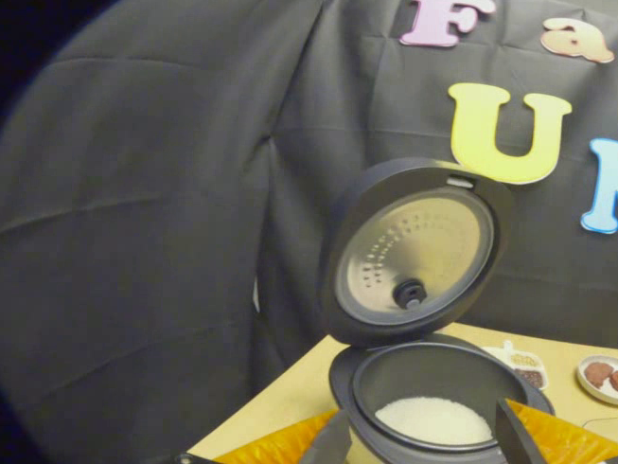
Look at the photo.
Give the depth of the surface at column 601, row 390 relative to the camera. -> From the viewpoint of this photo, the surface at column 601, row 390 is 32.4 cm away.
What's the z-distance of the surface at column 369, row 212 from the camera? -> The surface at column 369, row 212 has a depth from the camera of 27.8 cm.
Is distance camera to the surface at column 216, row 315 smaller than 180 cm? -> Yes.
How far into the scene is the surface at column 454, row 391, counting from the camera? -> Measured from the camera, the surface at column 454, row 391 is 34.8 cm away.
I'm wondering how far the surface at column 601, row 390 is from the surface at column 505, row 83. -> From the surface at column 505, row 83 to the surface at column 601, row 390 it is 96.8 cm.
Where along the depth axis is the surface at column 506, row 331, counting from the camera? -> By my estimate, the surface at column 506, row 331 is 70.6 cm from the camera.
